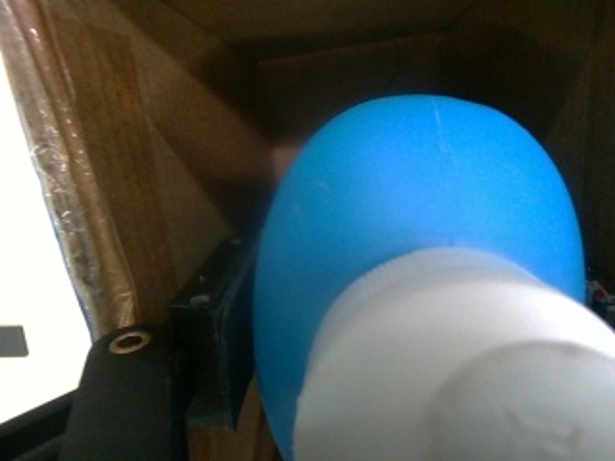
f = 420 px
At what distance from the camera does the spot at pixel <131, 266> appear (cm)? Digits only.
7.2
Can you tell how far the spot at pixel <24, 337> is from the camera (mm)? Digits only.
283
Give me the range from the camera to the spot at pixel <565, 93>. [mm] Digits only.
87
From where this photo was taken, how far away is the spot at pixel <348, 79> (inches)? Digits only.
8.3
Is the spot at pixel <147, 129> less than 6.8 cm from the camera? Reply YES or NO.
NO.
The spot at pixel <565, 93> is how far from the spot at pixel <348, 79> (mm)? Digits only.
136
